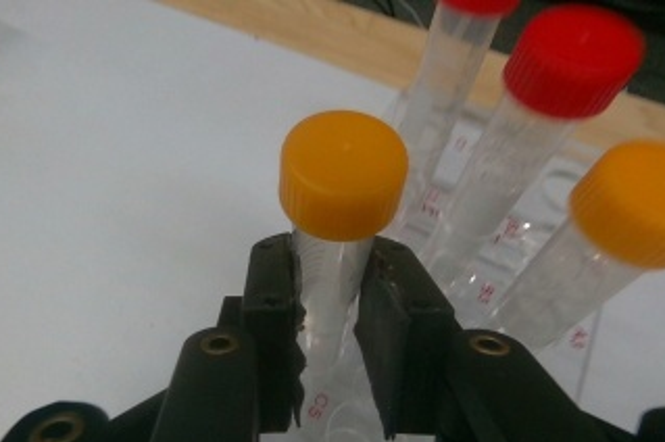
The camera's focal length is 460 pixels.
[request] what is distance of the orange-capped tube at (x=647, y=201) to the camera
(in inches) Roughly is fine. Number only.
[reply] 3
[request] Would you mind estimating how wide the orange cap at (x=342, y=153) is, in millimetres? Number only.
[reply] 16
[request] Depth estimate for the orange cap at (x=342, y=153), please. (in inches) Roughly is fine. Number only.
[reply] 2
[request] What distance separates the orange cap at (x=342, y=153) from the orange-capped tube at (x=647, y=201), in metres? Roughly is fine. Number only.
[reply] 0.05
